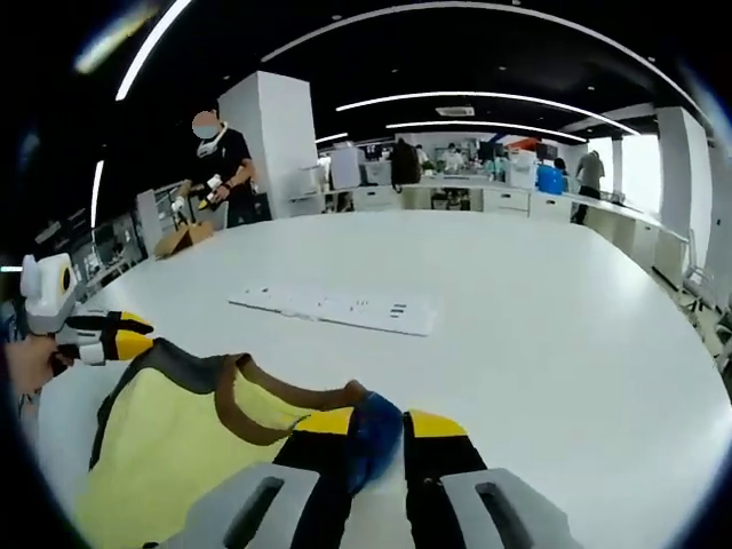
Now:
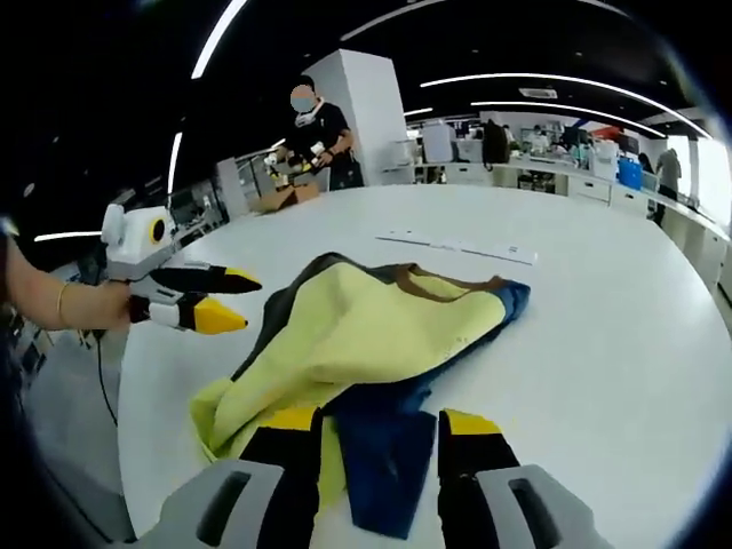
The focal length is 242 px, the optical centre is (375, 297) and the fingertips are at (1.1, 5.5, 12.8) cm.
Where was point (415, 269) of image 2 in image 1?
[245, 364]
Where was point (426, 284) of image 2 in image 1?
[248, 400]
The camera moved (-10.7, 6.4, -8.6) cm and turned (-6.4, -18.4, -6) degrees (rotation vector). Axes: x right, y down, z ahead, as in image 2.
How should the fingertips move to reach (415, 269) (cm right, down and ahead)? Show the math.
In image 1: (245, 364)
Lens distortion: too large to triangulate
Depth: about 31.4 cm
Right of the camera = (x - centre x) * depth / focal length = (415 - 375) * 31.4 / 242 = 5.2 cm
Down from the camera = (y - centre y) * depth / focal length = (269 - 297) * 31.4 / 242 = -3.6 cm
From the fingertips = (right, down, depth) - fingertips = (5.2, -3.6, 31.4) - (1.1, 5.5, 12.8) = (4.1, -9.1, 18.6) cm
Would closing now pinch that exact spot? no
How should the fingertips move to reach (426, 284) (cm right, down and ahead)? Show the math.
In image 1: (248, 400)
Lens distortion: too large to triangulate
Depth: about 27.8 cm
Right of the camera = (x - centre x) * depth / focal length = (426 - 375) * 27.8 / 242 = 5.9 cm
Down from the camera = (y - centre y) * depth / focal length = (284 - 297) * 27.8 / 242 = -1.5 cm
From the fingertips = (right, down, depth) - fingertips = (5.9, -1.5, 27.8) - (1.1, 5.5, 12.8) = (4.8, -7.0, 15.0) cm
Would closing now pinch that exact spot? no
